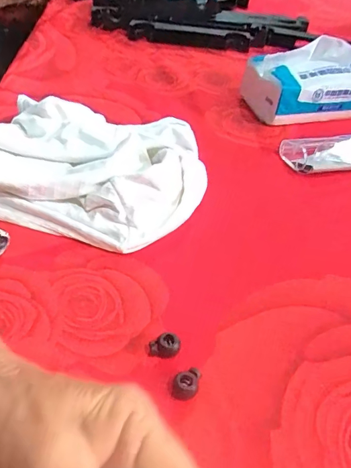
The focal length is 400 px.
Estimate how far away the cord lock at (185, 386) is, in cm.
23.6
